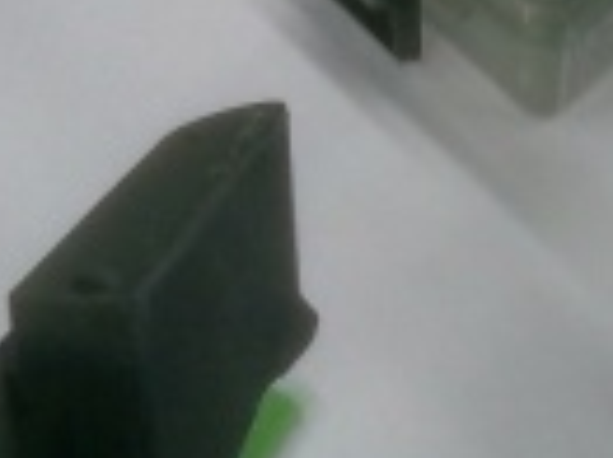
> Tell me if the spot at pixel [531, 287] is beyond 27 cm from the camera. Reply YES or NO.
NO
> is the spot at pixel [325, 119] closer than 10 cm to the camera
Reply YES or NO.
NO
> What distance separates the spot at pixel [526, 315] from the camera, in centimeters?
16.5 cm
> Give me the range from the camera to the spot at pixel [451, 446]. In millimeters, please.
161 mm
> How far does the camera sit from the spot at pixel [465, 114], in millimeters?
177 mm
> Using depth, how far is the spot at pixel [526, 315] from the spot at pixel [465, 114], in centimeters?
3.7 cm
